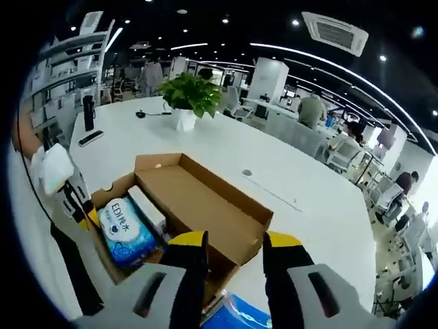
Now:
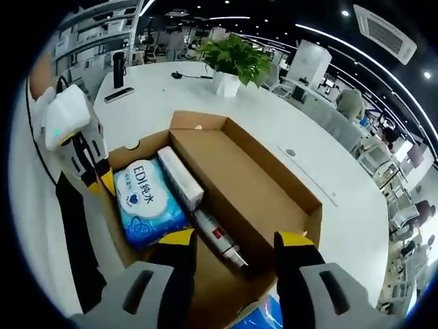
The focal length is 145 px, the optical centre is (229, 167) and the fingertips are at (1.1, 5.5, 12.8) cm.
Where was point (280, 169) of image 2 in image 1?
[229, 190]
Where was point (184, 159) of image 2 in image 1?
[148, 195]
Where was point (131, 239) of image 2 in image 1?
[117, 260]
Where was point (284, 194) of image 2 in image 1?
[239, 211]
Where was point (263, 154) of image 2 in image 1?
[213, 180]
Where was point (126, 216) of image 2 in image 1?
[111, 242]
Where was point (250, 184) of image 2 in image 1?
[203, 207]
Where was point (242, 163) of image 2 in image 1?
[197, 191]
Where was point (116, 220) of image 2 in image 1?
[103, 246]
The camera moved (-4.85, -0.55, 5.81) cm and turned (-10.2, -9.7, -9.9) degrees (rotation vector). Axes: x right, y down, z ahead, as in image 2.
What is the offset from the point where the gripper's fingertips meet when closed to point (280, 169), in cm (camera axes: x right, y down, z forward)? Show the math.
In image 1: (229, 190)
Lens distortion: too large to triangulate
Depth by eye ≈ 28.8 cm
Right of the camera ≈ 10.7 cm
Down from the camera ≈ 0.4 cm
From the fingertips = (right, down, depth) − fingertips = (10.7, 0.4, 28.8) − (1.1, 5.5, 12.8) = (9.6, -5.1, 16.0) cm
Would the fingertips close on that exact spot? no
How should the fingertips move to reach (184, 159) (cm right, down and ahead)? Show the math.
In image 1: (148, 195)
Lens distortion: too large to triangulate
Depth by eye ≈ 23.4 cm
Right of the camera ≈ -7.5 cm
Down from the camera ≈ -1.4 cm
From the fingertips = (right, down, depth) − fingertips = (-7.5, -1.4, 23.4) − (1.1, 5.5, 12.8) = (-8.6, -6.9, 10.6) cm
Would the fingertips close on that exact spot? no
